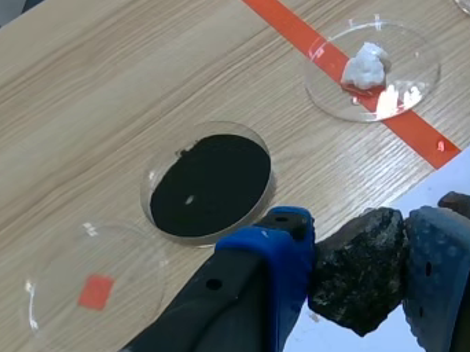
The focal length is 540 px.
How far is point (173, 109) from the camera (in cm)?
38.7
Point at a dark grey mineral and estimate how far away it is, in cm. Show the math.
Position in the image: (357, 285)
Endpoints: (315, 263), (402, 275)
Apparent span = sqrt((402 - 315)^2 + (275 - 263)^2) = 88 px
Actual span ≈ 2.1 cm
Depth = focal length * actual span / apparent span = 540 * 2.1 / 88 = 12.9 cm
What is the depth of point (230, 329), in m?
0.094
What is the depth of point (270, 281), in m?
0.111
